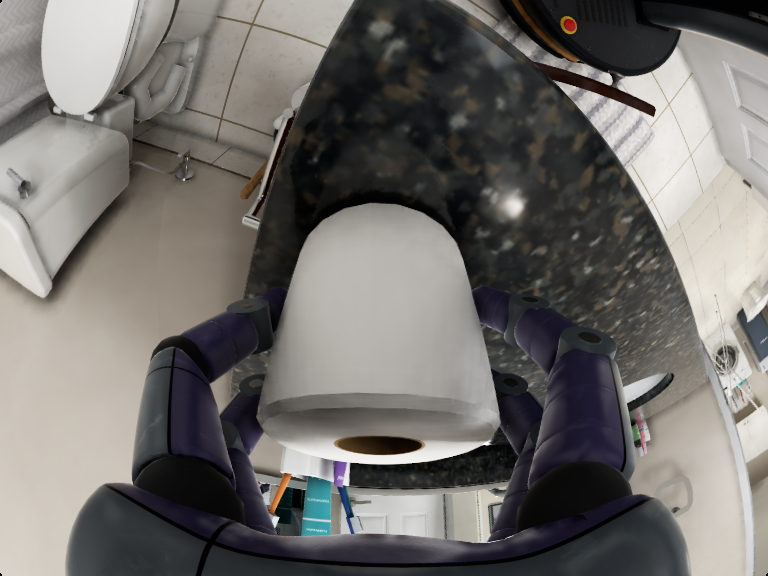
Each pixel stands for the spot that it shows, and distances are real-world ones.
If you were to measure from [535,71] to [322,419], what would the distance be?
0.527 ft

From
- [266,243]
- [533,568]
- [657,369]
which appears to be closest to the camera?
[533,568]

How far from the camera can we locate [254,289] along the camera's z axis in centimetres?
19.4

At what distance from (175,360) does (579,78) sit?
45.0 cm

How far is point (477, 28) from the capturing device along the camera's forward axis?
0.259 feet

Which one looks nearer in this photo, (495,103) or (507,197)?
(495,103)

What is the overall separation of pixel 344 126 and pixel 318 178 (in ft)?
0.099

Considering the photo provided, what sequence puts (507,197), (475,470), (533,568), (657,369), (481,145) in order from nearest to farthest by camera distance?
1. (533,568)
2. (481,145)
3. (507,197)
4. (657,369)
5. (475,470)

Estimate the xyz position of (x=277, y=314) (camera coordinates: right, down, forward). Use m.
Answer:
(-0.048, 0.012, 0.125)

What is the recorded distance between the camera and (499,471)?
569mm

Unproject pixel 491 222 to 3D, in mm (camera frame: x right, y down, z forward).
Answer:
(61, -37, 152)

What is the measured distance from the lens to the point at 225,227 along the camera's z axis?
64.9 centimetres

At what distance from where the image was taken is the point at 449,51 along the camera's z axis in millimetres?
88

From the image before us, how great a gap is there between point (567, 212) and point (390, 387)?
0.147 metres

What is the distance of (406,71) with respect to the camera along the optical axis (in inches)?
3.76

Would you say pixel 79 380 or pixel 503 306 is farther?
pixel 79 380

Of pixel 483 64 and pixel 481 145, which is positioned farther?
pixel 481 145

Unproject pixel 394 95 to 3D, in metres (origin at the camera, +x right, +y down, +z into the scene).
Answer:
(0.004, -0.082, 0.104)

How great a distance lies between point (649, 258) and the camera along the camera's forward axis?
165 millimetres

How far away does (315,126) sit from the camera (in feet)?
0.373

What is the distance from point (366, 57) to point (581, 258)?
18.1 centimetres

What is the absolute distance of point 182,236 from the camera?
56.4cm

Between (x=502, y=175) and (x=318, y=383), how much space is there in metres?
0.127
